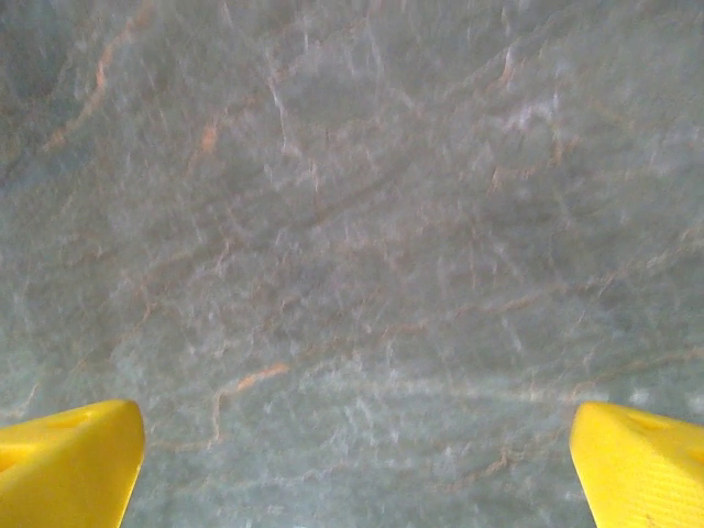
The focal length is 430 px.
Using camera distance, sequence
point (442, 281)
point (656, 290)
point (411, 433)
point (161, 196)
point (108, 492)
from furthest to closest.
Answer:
point (161, 196)
point (411, 433)
point (442, 281)
point (656, 290)
point (108, 492)

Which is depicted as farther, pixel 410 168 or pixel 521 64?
pixel 410 168

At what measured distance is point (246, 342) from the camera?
318mm

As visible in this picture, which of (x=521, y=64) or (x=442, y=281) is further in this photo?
(x=442, y=281)

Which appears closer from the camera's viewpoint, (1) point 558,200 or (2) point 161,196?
(1) point 558,200

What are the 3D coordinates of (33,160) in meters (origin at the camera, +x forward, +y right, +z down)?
(0.377, -0.286, -0.089)

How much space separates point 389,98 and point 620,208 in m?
0.130

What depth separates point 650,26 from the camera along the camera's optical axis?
185 mm

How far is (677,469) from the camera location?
0.211 ft

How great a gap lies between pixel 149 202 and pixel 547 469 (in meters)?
0.327

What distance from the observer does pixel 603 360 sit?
0.724 ft

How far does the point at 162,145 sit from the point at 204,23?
9.0 centimetres

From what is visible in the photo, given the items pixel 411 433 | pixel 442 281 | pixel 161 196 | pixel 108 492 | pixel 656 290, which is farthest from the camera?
pixel 161 196

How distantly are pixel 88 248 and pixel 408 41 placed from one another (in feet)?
1.034

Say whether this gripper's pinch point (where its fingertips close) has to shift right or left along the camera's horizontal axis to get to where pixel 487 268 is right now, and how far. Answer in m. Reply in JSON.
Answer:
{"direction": "right", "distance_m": 0.071}

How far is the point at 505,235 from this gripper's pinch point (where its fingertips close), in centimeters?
16.3

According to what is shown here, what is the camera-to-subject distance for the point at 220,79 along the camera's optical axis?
11.03 inches

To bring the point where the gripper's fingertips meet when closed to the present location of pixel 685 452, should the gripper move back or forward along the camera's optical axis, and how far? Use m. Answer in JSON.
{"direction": "back", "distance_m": 0.025}

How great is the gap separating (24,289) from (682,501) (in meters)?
0.524

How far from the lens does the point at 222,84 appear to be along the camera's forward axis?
280mm

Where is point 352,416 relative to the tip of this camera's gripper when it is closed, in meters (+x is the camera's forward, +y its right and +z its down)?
(0.199, -0.003, 0.071)

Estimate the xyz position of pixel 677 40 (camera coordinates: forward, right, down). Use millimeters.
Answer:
(183, 137, -94)

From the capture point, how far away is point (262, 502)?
346mm

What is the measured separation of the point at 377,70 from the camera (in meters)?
0.237

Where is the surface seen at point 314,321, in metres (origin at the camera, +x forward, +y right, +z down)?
(0.290, -0.029, 0.041)

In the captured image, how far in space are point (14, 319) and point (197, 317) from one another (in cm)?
25.6

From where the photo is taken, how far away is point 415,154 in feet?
0.783
